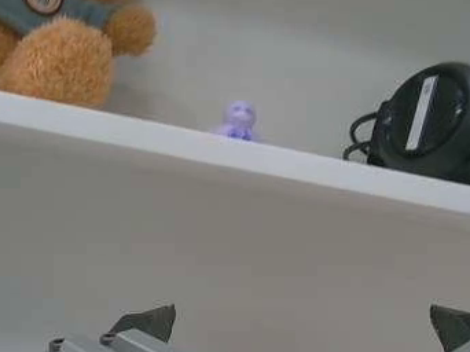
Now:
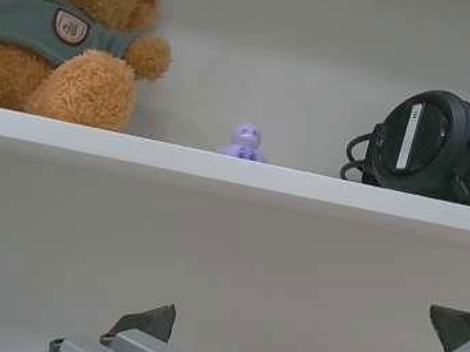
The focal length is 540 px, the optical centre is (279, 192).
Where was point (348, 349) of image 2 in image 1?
[352, 346]
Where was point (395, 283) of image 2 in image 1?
[402, 275]
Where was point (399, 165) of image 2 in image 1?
[409, 146]
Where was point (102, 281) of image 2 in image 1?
[86, 275]
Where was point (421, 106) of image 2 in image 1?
[434, 79]
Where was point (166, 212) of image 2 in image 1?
[155, 200]
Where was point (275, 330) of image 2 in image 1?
[274, 326]
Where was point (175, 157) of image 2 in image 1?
[156, 137]
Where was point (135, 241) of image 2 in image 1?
[121, 232]
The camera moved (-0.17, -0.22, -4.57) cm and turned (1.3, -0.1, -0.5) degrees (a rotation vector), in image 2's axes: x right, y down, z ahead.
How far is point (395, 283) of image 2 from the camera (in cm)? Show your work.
In image 1: (402, 275)
Lens distortion: small
With the camera's turn undone = (402, 275) rotated by (-1.3, 0.1, 0.5) degrees = (403, 289)
Disparity in x = 403 − 395 = 8 px, too small to triangulate
Depth ≈ 62.1 cm
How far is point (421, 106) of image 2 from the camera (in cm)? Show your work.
In image 1: (434, 79)
Lens distortion: small
With the camera's turn undone = (434, 79) rotated by (-1.3, 0.1, 0.5) degrees = (435, 93)
Disparity in x = 435 − 421 = 14 px
Pixels from centre = 435 − 279 = 156 px
Depth = (focal length × move right − pixels from centre × move ahead) ÷ disparity = (540 × (-0.17) − 156 × (-4.57)) ÷ 14 = (-91.8 − (-712.92)) ÷ 14 = 621.12 ÷ 14 = 44.4 cm
